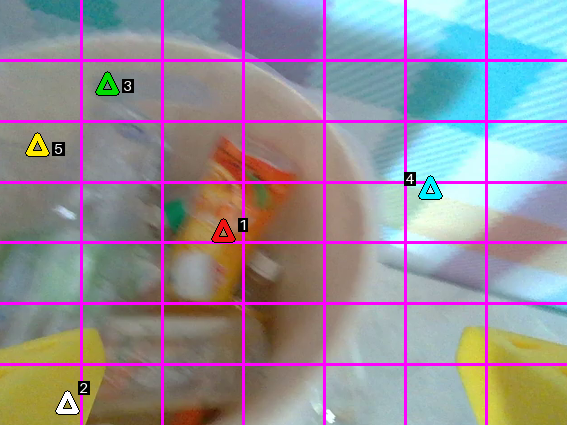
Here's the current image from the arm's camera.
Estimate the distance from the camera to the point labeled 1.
Approximately 9.9 inches.

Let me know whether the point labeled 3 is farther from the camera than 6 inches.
Yep.

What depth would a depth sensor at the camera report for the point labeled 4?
Approximately 15.7 inches.

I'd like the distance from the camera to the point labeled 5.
Approximately 9.6 inches.

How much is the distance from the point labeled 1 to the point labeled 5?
Approximately 5.7 inches.

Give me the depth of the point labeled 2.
Approximately 3.3 inches.

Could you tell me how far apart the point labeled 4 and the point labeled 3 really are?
Approximately 13.2 inches.

